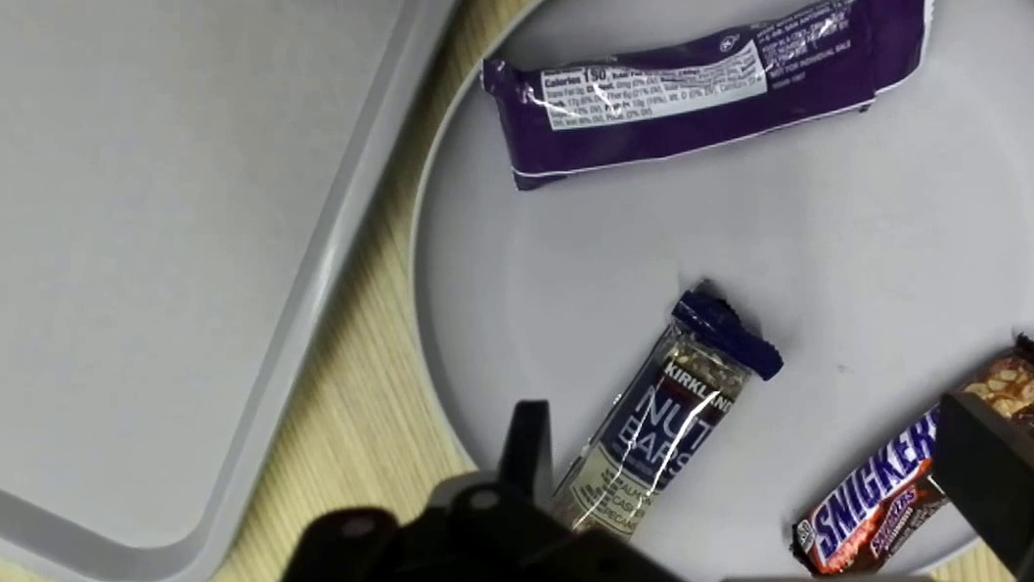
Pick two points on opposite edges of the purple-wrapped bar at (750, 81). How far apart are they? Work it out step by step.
True size ~ 14.0 cm
Opposite edges: (503, 125), (922, 51)
Size in the image = sqrt((922 - 503)**2 + (125 - 51)**2) = 425 px
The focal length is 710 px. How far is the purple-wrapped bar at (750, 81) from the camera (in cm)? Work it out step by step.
Distance from the camera = focal length * true size / size in the image = 710 * 14.0 / 425 = 23.4 cm
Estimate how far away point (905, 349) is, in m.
0.278
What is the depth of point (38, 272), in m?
0.293
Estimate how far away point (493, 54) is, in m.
0.240
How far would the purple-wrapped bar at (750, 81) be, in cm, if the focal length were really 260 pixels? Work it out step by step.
Distance from the camera = focal length * true size / size in the image = 260 * 14.0 / 425 = 8.6 cm
